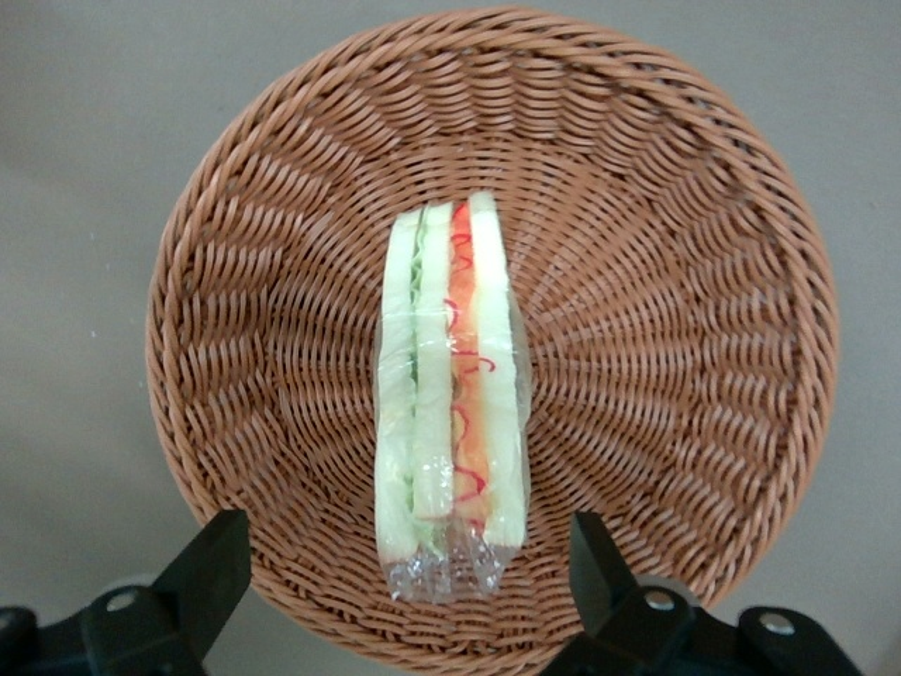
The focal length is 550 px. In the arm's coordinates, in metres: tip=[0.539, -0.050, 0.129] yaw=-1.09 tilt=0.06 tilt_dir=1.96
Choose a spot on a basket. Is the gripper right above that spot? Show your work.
Basket: at (677, 280)
Spot straight below the gripper: (415, 514)
Offset right in the image ≈ 0.114 m
Offset up in the image ≈ 0.066 m
Image right, in the arm's axes = (cos(yaw), sin(yaw)) = (cos(-1.09), sin(-1.09)) = (0.462, -0.887)
Image up, in the arm's axes = (-sin(yaw), cos(yaw)) = (0.887, 0.462)
Move = offset right * image right + offset up * image up = 0.114 * (0.462, -0.887) + 0.066 * (0.887, 0.462) = (0.111, -0.071) m
New position = tip + move = (0.539, -0.050) + (0.111, -0.071) = (0.650, -0.121) m
Length of the move = sqrt(0.111^2 + (-0.071)^2) = 0.132 m
Lined up (within 0.02 m)? 0.132 >= 0.02, so no
